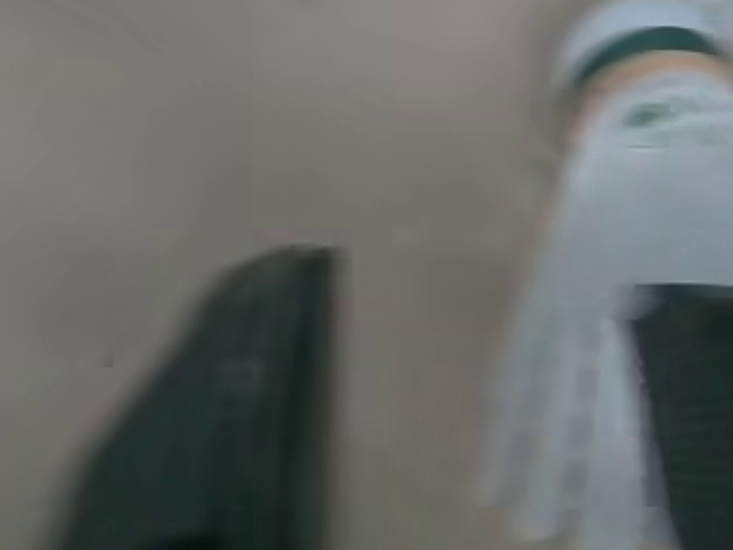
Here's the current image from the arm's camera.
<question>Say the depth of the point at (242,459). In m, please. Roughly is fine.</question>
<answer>I'd estimate 0.06 metres.</answer>
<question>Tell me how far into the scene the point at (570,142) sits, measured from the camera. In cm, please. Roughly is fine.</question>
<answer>About 13 centimetres.</answer>
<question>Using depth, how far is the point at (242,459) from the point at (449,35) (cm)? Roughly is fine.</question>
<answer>About 9 centimetres.</answer>
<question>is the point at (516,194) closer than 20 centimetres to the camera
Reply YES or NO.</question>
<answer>YES</answer>
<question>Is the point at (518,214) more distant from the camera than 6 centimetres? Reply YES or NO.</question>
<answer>YES</answer>
